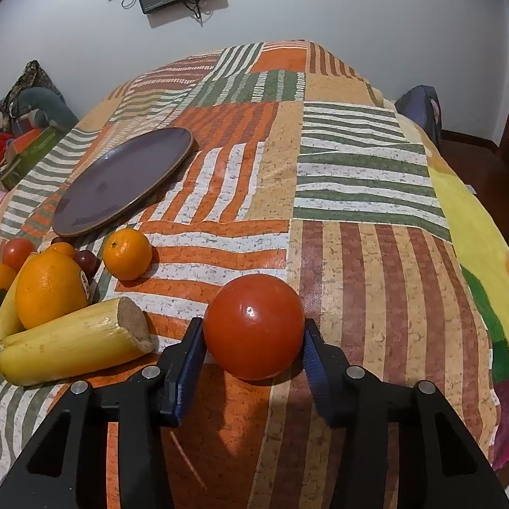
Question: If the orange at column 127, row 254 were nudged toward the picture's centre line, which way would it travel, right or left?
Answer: Right.

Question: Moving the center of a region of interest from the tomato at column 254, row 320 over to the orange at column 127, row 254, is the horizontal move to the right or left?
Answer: Left.

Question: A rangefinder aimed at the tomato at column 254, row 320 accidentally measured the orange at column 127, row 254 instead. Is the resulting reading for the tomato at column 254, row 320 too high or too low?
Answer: Too high.

